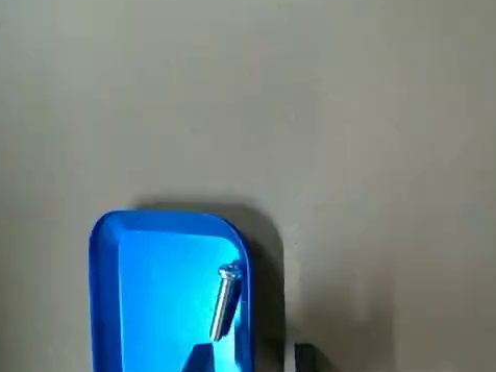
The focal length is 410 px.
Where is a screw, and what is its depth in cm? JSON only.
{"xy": [225, 299], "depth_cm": 16.0}
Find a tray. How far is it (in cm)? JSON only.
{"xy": [142, 312], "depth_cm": 18.6}
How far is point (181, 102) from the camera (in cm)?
17.6
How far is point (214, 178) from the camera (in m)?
0.172
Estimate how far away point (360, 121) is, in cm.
14.2
